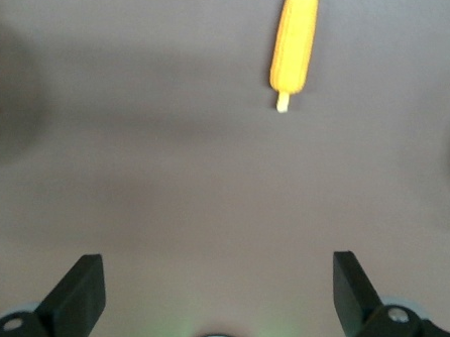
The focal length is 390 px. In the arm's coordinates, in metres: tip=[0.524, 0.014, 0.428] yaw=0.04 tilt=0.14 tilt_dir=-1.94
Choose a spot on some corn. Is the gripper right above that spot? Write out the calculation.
Corn: pixel (296, 33)
Where the gripper would land: (251, 85)
Offset right in the picture ≈ 0.060 m
Offset up in the picture ≈ 0.076 m
Picture right, in the arm's axes = (cos(yaw), sin(yaw)) = (cos(0.04), sin(0.04)) = (0.999, 0.040)
Picture up, in the arm's axes = (-sin(yaw), cos(yaw)) = (-0.040, 0.999)
Move = offset right * picture right + offset up * picture up = 0.060 * (0.999, 0.040) + 0.076 * (-0.040, 0.999) = (0.057, 0.078) m
Target = tip + move = (0.524, 0.014) + (0.057, 0.078) = (0.581, 0.092) m
Length of the move = sqrt(0.057^2 + 0.078^2) = 0.097 m
Lined up (within 0.02 m)? 0.097 >= 0.02, so no
